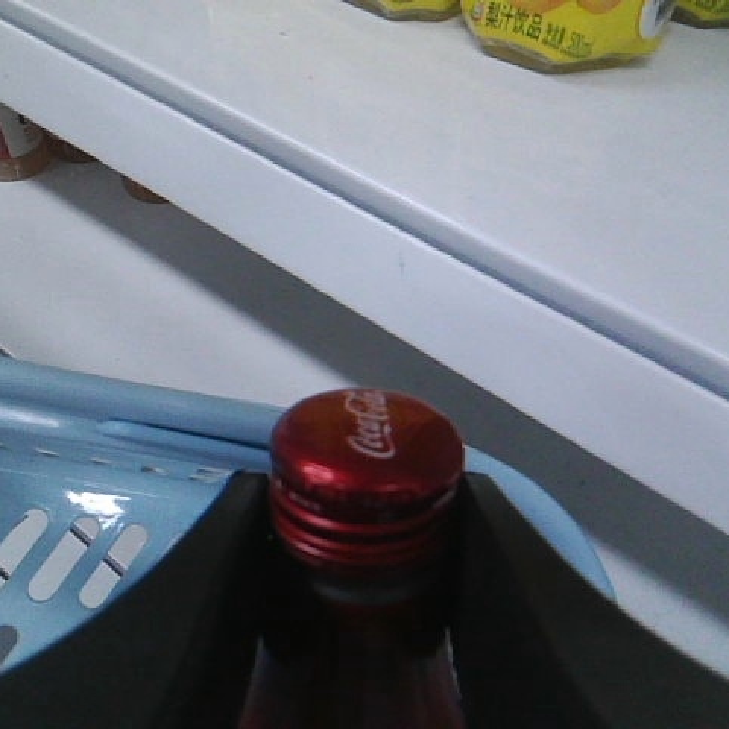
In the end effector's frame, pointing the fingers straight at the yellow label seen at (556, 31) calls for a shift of 0.063m right and 0.076m up.
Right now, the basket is 0.197m from the gripper tips.
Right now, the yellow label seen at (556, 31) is 0.190m from the gripper tips.
